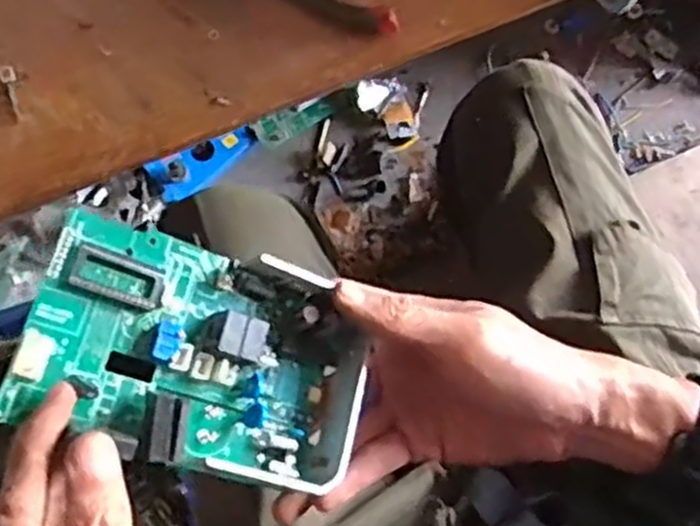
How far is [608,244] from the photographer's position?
0.528 meters

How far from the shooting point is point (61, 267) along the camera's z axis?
0.311m

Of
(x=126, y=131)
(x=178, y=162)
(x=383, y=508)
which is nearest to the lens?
(x=126, y=131)

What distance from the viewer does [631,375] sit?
1.203ft

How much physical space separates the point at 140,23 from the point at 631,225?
0.352 m

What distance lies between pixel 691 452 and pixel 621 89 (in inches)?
37.69

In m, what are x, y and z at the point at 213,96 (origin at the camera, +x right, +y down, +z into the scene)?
(-0.077, -0.095, 0.439)

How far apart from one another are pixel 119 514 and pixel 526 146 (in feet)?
1.321

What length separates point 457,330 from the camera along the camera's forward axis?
33.8 cm

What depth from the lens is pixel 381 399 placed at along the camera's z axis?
37.9 cm

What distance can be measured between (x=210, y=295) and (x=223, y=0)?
0.638 feet

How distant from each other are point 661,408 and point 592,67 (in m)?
0.960

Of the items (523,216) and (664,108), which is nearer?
(523,216)

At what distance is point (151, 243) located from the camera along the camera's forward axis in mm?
332

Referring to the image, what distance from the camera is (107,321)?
0.318 m

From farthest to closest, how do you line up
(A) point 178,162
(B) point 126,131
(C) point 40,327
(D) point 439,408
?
(A) point 178,162, (B) point 126,131, (D) point 439,408, (C) point 40,327

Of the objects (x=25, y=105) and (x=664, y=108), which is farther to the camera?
(x=664, y=108)

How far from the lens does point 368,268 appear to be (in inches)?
45.76

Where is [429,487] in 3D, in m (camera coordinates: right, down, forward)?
(0.052, 0.144, 0.504)

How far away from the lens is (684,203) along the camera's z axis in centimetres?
111.7

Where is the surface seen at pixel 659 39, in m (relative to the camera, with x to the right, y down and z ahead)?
(0.497, -0.358, 1.197)

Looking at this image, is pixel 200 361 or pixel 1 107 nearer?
pixel 200 361

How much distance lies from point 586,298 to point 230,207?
270 millimetres
